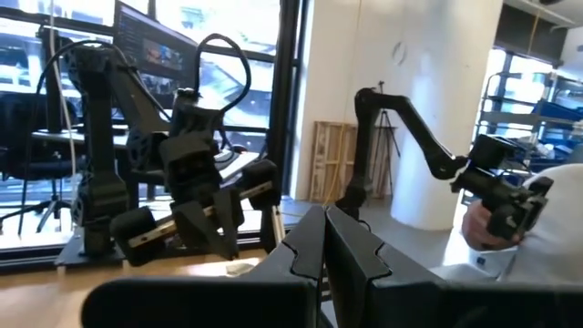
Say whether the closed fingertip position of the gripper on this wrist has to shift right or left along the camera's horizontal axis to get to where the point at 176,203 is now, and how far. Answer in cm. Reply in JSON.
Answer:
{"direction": "left", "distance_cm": 14.0}

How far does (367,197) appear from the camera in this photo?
82.3cm

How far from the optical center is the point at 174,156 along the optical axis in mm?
319

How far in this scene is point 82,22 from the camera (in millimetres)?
2590

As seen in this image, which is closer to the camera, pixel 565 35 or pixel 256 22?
pixel 256 22

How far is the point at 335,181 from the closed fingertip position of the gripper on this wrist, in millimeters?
3792

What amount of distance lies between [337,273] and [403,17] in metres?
3.879

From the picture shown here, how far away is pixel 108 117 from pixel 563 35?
19.401ft

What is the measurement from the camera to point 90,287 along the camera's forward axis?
52.5 centimetres

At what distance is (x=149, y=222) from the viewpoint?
0.306 m

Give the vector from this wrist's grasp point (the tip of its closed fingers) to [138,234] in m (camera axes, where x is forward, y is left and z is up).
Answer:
(0.192, 0.170, -0.050)

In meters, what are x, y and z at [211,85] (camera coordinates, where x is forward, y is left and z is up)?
(3.276, 0.919, 0.911)

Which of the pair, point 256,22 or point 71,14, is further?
point 256,22

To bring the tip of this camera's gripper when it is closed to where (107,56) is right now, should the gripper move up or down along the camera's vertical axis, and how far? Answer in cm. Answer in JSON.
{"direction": "up", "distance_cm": 20.4}

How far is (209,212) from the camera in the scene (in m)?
0.333

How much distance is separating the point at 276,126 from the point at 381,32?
319.0 cm

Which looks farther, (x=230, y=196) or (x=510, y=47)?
(x=510, y=47)

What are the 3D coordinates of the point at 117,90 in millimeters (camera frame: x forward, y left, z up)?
(478, 290, 125)

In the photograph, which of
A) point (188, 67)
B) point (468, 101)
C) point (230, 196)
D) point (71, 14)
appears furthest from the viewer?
point (468, 101)

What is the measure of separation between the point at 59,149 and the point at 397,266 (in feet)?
4.735

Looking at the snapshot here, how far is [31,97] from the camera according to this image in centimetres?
235.7

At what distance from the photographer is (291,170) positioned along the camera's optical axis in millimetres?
3810

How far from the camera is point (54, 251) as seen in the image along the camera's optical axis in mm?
598

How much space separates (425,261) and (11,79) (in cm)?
394.7

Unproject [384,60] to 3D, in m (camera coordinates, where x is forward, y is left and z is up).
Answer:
(3.408, -1.050, 1.235)

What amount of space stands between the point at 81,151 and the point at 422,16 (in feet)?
10.873

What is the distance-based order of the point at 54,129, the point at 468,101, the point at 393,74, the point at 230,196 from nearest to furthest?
1. the point at 230,196
2. the point at 54,129
3. the point at 468,101
4. the point at 393,74
